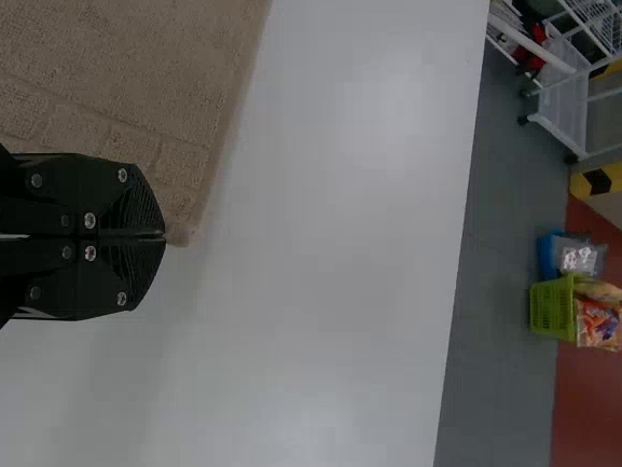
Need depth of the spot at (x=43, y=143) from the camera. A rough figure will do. About 21 cm from the camera.
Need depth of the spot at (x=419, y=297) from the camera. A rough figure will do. About 33 cm from the camera.
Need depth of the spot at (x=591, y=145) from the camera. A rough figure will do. About 204 cm from the camera.
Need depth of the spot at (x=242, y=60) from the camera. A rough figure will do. About 28 cm from the camera.
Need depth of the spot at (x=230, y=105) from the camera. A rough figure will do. About 27 cm from the camera.
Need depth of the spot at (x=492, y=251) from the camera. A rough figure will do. About 168 cm from the camera.
